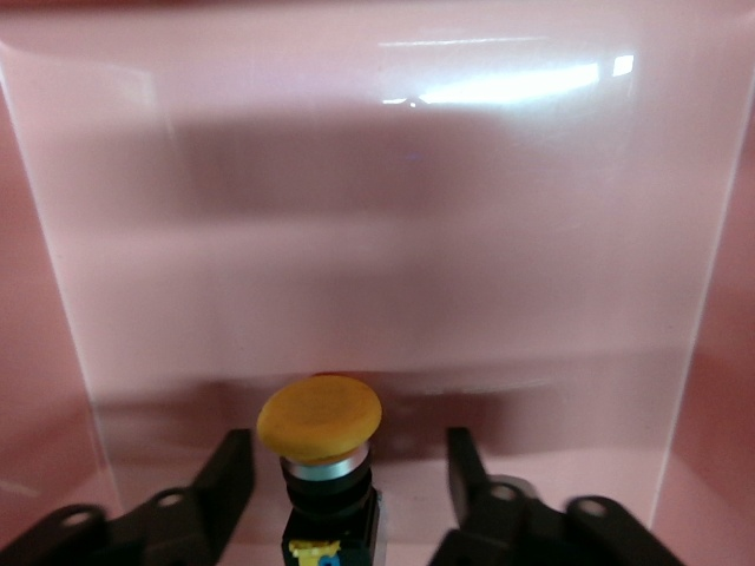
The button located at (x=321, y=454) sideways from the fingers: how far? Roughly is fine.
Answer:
7 mm left
